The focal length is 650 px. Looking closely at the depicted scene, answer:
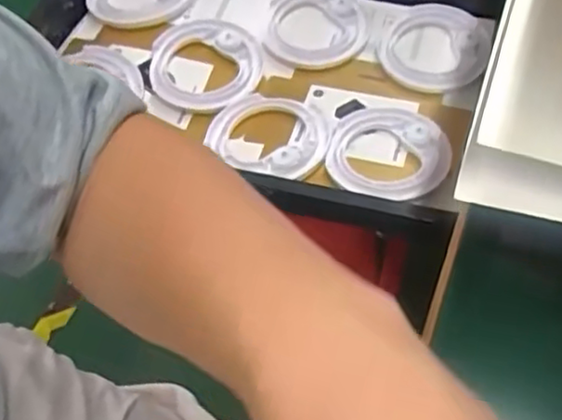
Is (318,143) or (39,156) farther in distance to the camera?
(318,143)

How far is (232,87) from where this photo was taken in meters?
0.782

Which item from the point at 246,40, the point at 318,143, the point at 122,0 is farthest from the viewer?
the point at 122,0

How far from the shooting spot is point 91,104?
305mm

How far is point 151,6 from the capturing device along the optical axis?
86.3 cm

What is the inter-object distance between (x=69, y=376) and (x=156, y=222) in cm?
28.6

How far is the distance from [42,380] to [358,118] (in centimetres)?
42.8

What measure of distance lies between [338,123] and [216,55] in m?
0.174

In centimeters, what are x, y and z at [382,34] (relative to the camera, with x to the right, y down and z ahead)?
(12.6, -21.5, 80.2)

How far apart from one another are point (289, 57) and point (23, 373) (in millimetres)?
474

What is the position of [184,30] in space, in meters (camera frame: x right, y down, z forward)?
(-0.114, -0.217, 0.819)

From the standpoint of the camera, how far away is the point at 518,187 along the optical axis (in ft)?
0.884

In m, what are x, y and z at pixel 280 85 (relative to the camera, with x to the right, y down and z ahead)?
(0.001, -0.148, 0.793)

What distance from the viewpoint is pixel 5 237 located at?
0.977ft

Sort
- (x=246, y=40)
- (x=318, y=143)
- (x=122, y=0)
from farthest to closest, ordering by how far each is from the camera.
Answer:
1. (x=122, y=0)
2. (x=246, y=40)
3. (x=318, y=143)

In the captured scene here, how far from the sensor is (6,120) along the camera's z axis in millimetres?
270

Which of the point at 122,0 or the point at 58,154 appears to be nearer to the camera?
the point at 58,154

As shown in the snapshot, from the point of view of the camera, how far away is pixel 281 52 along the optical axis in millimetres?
798

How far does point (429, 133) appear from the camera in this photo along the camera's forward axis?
2.312ft

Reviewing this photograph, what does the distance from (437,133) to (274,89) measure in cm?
20.4

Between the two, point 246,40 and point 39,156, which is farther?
point 246,40

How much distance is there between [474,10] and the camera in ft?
2.646

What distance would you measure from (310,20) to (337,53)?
73 mm
